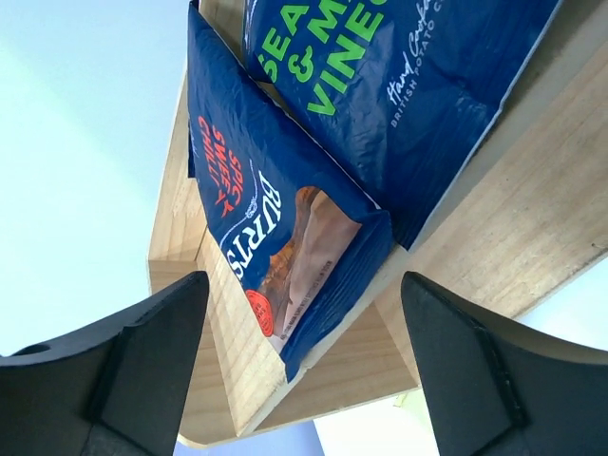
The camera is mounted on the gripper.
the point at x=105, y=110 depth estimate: 40.5 cm
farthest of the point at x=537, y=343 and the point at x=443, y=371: the point at x=443, y=371
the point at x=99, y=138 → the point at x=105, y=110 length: 3.7 cm
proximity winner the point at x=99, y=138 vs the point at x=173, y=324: the point at x=173, y=324
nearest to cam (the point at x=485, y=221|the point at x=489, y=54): the point at x=489, y=54
